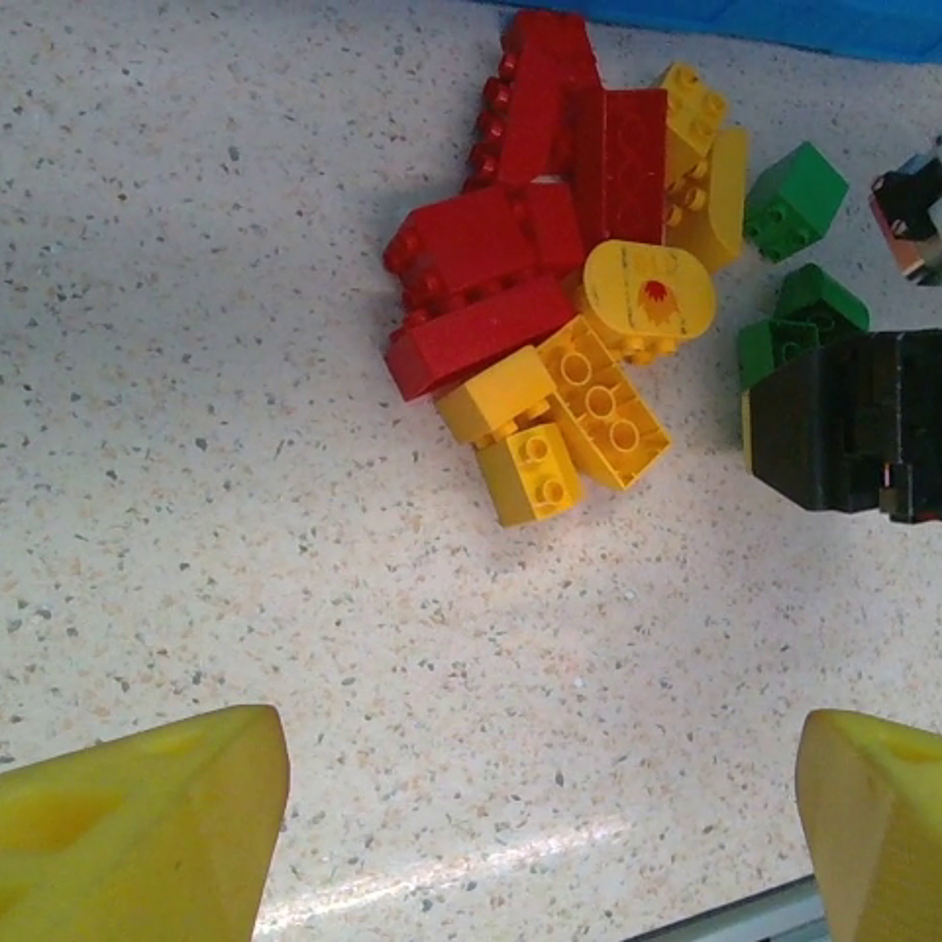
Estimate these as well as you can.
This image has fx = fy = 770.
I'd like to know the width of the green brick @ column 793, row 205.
Just about 4.9 cm.
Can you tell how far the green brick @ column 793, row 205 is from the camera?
It's about 34.7 cm away.
